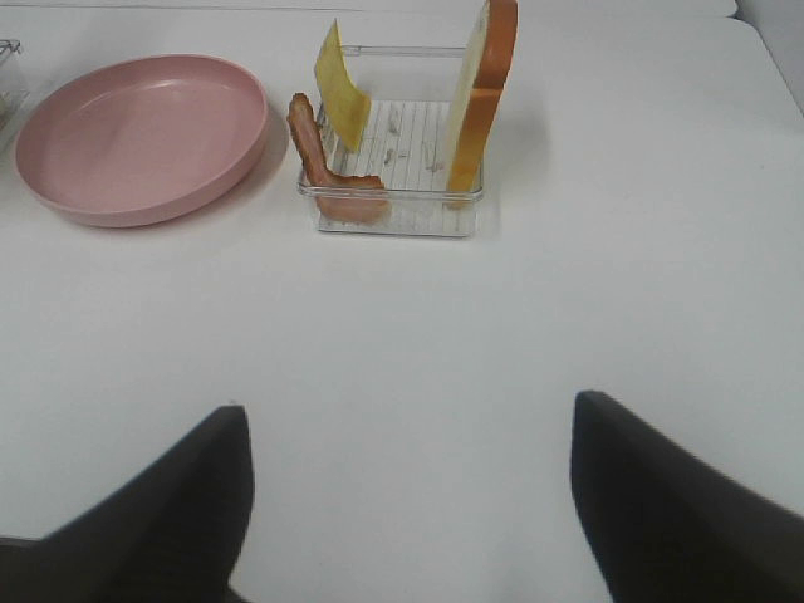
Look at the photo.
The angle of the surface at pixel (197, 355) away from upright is 90 degrees.
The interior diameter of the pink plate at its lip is 19.6 centimetres.
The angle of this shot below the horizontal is 53 degrees.
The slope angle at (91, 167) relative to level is 1 degree.
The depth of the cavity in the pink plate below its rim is 2.3 centimetres.
